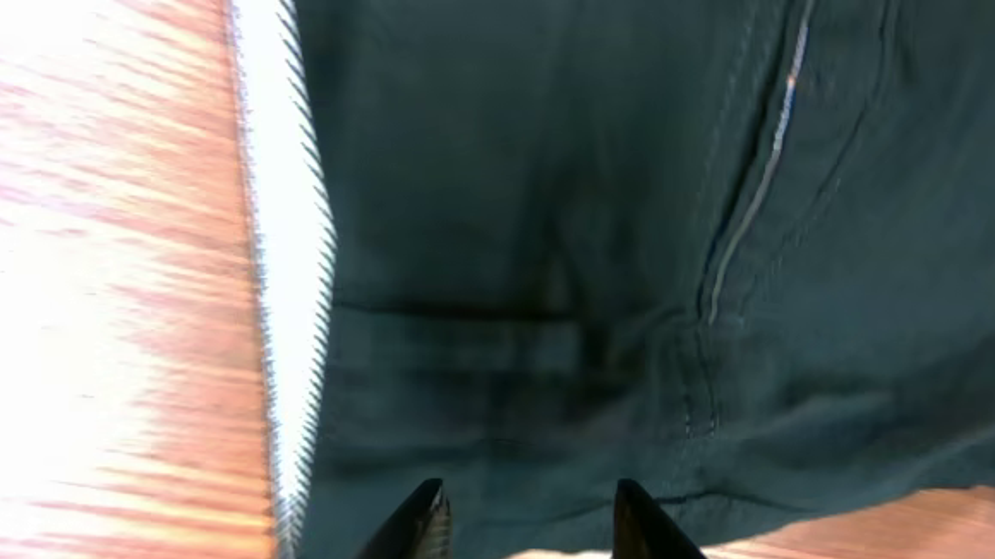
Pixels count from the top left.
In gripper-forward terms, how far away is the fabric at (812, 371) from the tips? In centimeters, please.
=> 10.2 cm.
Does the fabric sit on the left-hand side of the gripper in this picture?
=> No.
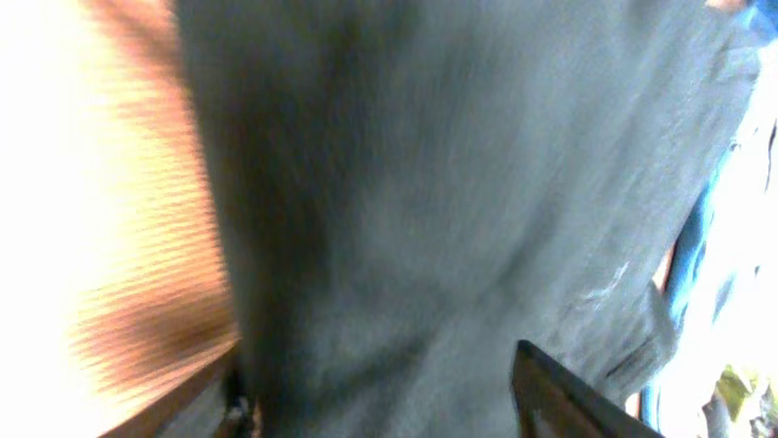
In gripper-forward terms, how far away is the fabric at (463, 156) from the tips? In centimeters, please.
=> 6.2 cm.
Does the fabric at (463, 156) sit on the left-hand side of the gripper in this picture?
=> No.
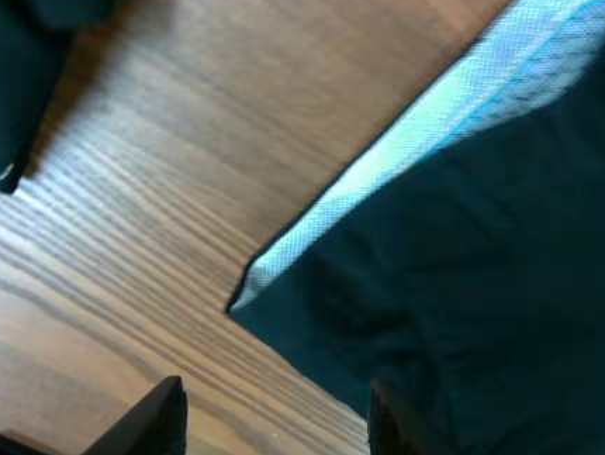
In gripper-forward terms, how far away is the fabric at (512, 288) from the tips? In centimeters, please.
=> 13.3 cm.
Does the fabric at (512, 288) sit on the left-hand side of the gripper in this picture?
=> No.
